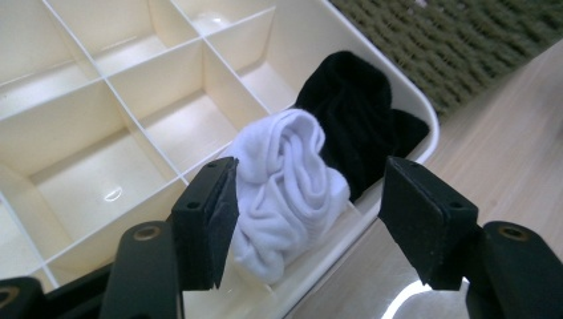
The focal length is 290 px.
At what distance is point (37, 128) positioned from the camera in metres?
0.133

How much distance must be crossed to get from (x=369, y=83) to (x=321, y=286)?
0.121m

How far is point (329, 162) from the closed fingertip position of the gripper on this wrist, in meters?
0.028

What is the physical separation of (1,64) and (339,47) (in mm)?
192

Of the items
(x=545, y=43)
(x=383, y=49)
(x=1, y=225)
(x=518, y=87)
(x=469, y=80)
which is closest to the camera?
(x=1, y=225)

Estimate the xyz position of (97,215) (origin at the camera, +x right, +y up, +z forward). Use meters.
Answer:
(-0.100, -0.031, 0.156)

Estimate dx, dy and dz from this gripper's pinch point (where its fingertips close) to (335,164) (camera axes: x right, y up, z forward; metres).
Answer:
(0.016, 0.005, 0.024)

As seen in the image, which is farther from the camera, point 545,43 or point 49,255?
point 545,43

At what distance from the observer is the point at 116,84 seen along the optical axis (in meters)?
0.146

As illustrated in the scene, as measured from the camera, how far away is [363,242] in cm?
19.1

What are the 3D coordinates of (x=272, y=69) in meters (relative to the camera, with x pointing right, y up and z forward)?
(-0.007, 0.070, 0.225)

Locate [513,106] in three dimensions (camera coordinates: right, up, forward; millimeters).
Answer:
(237, 54, 293)

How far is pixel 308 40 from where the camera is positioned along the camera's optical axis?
0.602ft

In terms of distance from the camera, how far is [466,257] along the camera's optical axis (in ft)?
0.230

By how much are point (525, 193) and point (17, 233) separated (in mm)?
361

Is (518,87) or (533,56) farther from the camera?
(518,87)

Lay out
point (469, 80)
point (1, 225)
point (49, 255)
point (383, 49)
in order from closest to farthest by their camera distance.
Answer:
point (49, 255) < point (1, 225) < point (469, 80) < point (383, 49)

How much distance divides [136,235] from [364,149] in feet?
0.358

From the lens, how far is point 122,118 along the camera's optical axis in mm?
169

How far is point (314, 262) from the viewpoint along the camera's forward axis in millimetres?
110

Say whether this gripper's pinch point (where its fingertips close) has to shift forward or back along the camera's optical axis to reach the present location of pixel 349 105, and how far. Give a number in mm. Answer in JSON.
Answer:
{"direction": "forward", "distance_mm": 37}

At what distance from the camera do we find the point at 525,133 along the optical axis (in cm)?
28.1

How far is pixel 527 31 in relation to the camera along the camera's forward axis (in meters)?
0.170

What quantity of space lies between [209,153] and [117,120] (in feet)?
0.183

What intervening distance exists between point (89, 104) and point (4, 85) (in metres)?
0.073

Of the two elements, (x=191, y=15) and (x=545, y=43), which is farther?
(x=191, y=15)

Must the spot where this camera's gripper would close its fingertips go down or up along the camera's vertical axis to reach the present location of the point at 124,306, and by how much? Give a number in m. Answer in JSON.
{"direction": "down", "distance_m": 0.017}
